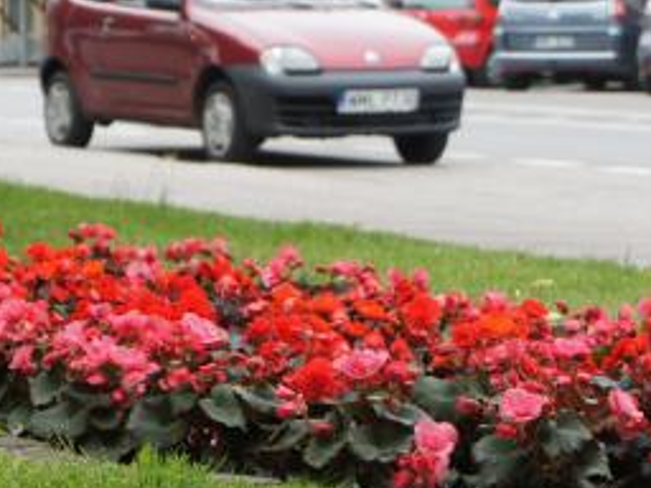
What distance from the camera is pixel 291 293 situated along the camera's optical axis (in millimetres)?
7478

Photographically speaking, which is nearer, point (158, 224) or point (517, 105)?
point (158, 224)

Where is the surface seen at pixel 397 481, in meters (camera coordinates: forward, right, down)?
(6.11, 0.15, 0.48)

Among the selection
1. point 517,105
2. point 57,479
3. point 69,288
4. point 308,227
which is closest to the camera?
point 57,479

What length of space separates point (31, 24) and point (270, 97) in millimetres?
57691

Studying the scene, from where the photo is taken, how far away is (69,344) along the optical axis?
6.93 m

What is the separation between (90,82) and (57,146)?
922 millimetres

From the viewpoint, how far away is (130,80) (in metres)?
22.4

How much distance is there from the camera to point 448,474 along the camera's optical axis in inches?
246

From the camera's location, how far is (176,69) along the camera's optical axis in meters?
21.7

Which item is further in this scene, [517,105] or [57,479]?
[517,105]

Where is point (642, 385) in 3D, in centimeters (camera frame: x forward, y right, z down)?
(656, 68, 30)

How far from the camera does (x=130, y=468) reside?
6.13 metres

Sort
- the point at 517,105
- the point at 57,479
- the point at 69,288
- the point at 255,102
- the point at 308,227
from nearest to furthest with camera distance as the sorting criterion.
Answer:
the point at 57,479 < the point at 69,288 < the point at 308,227 < the point at 255,102 < the point at 517,105

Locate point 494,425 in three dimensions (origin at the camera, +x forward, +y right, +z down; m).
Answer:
(6.38, 0.35, 0.38)

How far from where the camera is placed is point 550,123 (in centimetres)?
2800

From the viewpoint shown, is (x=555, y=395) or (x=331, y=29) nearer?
(x=555, y=395)

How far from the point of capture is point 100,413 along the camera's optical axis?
265 inches

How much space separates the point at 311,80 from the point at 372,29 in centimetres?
70

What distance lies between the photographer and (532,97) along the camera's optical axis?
37056mm

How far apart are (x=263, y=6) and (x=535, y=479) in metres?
15.3

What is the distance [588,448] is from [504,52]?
3370 cm

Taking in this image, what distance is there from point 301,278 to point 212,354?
76.4 inches
